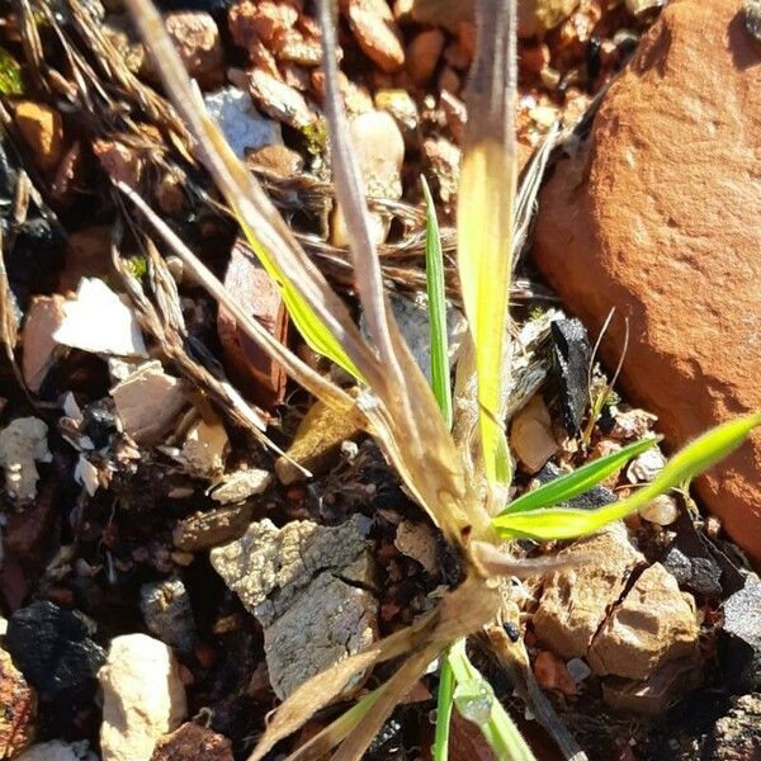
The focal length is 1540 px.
Is it more than 10 centimetres from the camera to the small white stone located at column 100, row 322?
yes
what is distance between the small white stone located at column 100, row 322 and the broken stone chip located at column 303, row 594
(Unit: cm)
4.1 centimetres
What's the distance between the green grass leaf located at column 438, row 306 and the reddish brown stone located at column 240, row 344? (Unit: cm)
2.8 centimetres
